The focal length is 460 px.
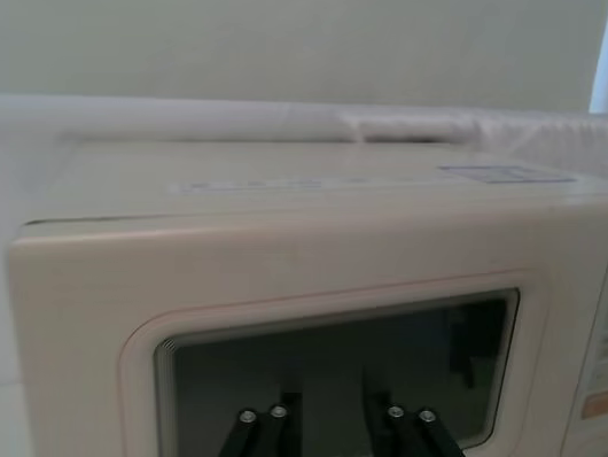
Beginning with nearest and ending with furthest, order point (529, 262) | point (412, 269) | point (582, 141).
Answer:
1. point (412, 269)
2. point (529, 262)
3. point (582, 141)

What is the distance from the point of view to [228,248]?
20.5 centimetres

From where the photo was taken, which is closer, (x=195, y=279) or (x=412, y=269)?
(x=195, y=279)

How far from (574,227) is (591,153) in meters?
0.525

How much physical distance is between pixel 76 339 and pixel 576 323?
31.3 centimetres

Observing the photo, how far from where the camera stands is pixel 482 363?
0.296m

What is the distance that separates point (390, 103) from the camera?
2.244 feet

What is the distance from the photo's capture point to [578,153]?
2.296 feet

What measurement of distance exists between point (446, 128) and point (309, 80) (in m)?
0.196

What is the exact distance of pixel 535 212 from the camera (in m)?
0.275

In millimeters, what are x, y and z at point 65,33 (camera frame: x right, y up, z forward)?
(-264, 216, 497)

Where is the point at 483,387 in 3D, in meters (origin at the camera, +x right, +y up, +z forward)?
(0.120, -0.106, 0.304)

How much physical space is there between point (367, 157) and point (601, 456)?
12.65 inches

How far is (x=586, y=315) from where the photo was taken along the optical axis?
319mm

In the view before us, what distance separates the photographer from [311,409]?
255mm

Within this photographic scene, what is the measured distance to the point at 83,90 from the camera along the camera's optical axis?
0.517 metres

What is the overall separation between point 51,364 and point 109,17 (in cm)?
45.2

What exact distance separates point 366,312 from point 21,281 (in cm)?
16.2

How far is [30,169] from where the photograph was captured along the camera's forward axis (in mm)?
427

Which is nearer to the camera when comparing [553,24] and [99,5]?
[99,5]

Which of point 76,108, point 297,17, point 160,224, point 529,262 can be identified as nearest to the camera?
point 160,224

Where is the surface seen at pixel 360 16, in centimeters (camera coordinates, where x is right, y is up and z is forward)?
(8.0, 29.8, 63.0)

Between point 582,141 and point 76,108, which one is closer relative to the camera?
point 76,108
